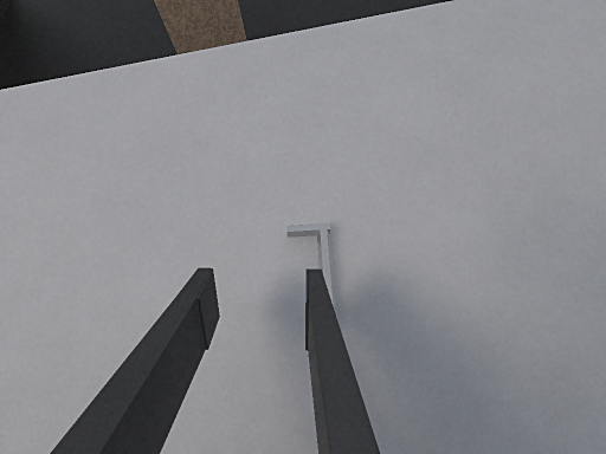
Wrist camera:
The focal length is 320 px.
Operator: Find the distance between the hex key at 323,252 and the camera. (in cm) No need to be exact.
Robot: 15 centimeters
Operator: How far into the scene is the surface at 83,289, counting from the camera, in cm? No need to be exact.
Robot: 15 centimeters
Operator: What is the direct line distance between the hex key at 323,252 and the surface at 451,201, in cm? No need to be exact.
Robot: 7 centimeters
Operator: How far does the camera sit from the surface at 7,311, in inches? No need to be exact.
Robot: 6 inches
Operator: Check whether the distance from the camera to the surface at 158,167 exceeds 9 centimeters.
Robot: yes
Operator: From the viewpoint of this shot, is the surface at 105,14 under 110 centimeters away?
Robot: no
